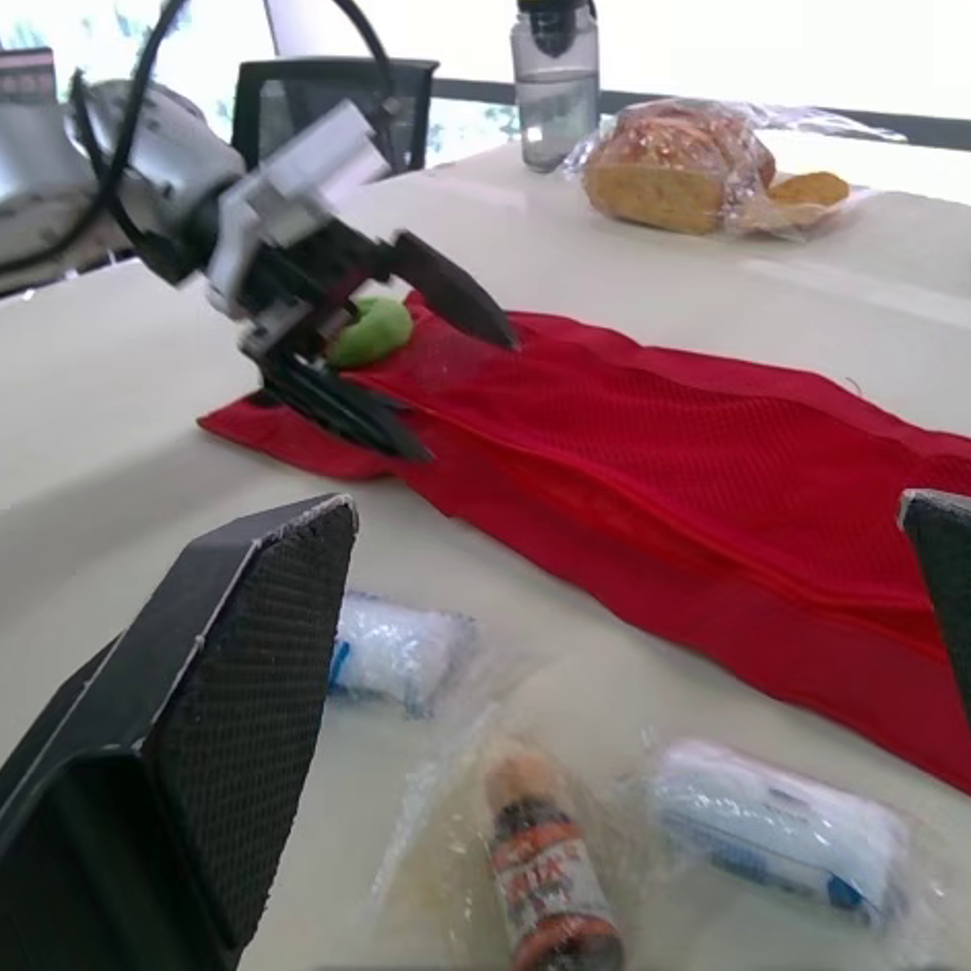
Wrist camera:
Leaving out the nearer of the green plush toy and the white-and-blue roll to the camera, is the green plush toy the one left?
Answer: yes
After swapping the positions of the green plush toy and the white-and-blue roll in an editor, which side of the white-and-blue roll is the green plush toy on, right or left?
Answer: right
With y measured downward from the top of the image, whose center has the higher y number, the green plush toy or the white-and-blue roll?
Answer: the white-and-blue roll
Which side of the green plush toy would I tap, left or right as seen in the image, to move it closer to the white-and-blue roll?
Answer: left
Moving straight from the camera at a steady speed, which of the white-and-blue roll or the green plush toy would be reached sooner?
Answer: the white-and-blue roll
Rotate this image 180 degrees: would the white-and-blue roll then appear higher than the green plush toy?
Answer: yes
